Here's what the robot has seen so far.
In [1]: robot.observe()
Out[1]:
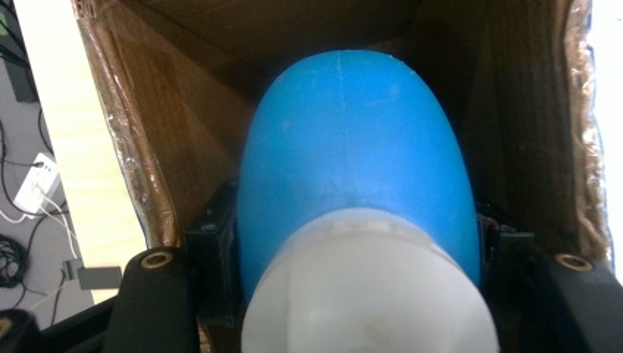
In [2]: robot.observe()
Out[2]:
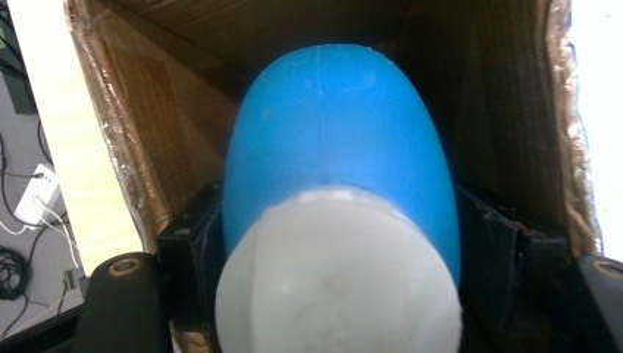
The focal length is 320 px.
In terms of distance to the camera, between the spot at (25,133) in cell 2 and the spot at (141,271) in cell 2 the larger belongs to the spot at (25,133) in cell 2.
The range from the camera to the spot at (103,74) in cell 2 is 7.4cm.
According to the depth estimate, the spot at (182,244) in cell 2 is 6.6cm from the camera.
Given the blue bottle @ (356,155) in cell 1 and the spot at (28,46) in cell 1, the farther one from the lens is the spot at (28,46) in cell 1.
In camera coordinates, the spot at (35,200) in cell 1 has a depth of 104.2cm.
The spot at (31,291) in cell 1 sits 111.0cm from the camera.
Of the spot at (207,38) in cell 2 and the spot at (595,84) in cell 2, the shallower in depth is the spot at (207,38) in cell 2.
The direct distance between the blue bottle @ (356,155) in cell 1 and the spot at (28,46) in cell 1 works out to 34.5cm.
